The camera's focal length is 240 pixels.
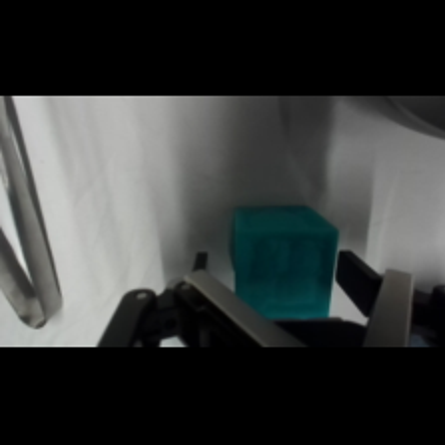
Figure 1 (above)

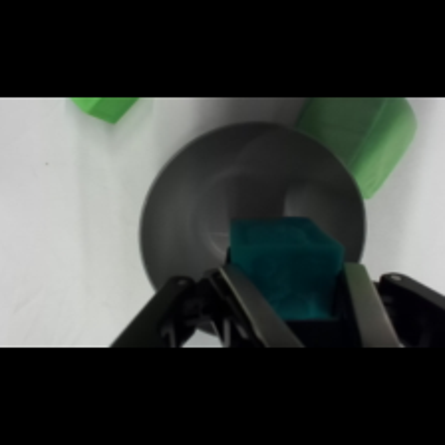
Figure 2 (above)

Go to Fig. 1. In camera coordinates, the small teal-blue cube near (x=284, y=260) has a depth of 5.4 inches.
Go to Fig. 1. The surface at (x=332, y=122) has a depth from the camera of 6.2 inches.
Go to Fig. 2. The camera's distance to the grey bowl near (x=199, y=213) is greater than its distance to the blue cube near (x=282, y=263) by 4.8 inches.
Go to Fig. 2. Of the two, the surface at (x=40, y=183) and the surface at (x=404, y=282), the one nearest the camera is the surface at (x=404, y=282).
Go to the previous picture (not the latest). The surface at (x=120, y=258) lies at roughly 7.4 inches from the camera.
